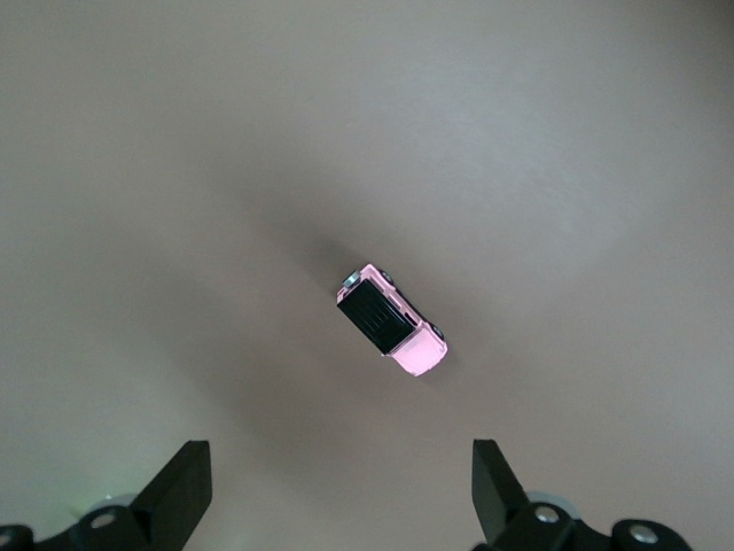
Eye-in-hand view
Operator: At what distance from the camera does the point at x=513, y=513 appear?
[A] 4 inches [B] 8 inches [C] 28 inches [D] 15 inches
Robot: A
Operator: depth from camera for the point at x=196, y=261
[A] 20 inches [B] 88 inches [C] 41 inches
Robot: A
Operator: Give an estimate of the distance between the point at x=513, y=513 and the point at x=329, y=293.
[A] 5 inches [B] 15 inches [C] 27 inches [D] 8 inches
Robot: B
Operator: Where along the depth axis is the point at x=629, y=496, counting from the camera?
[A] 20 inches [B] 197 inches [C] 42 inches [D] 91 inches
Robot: A
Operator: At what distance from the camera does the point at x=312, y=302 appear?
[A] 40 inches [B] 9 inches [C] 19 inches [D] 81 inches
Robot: C
